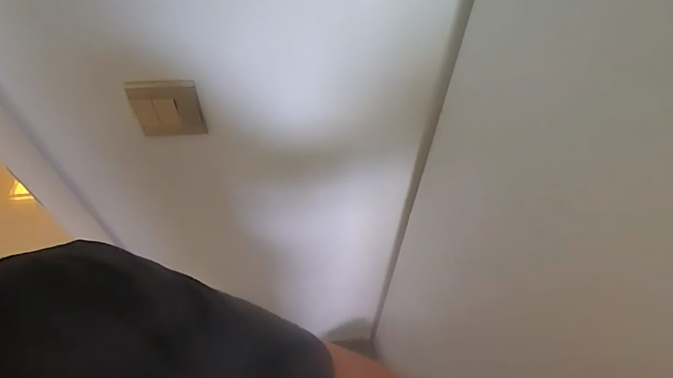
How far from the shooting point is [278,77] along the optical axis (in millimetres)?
530

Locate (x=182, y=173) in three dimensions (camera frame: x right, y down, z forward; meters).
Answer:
(-0.247, -0.025, 0.655)

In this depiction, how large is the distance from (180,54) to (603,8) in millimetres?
511

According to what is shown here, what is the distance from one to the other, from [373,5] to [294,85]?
16.3 cm

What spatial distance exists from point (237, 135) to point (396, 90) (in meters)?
0.244

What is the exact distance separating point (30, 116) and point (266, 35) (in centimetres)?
33.1

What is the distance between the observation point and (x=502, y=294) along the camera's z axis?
0.784m

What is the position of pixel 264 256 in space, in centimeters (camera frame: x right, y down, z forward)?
(-15.1, 14.3, 86.2)

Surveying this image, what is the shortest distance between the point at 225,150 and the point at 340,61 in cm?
23.7

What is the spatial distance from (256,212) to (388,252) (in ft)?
0.980

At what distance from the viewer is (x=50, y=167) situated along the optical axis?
0.599 m

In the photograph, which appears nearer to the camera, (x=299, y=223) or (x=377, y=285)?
(x=299, y=223)

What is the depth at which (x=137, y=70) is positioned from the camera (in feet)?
1.611

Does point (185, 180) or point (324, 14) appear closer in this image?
point (324, 14)

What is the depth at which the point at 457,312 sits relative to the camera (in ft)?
2.840

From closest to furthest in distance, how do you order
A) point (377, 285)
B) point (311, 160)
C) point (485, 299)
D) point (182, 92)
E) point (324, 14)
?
point (324, 14) < point (182, 92) < point (311, 160) < point (485, 299) < point (377, 285)

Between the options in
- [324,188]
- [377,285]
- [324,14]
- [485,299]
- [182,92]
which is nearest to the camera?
[324,14]

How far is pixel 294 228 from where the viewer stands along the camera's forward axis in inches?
32.13

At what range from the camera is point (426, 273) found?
2.886 ft

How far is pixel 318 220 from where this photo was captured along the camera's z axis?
0.806 metres

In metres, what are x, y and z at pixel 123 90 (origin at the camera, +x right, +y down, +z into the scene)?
(-0.268, -0.124, 0.513)

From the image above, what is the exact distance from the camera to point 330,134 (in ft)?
2.067

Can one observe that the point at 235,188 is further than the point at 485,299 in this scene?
No
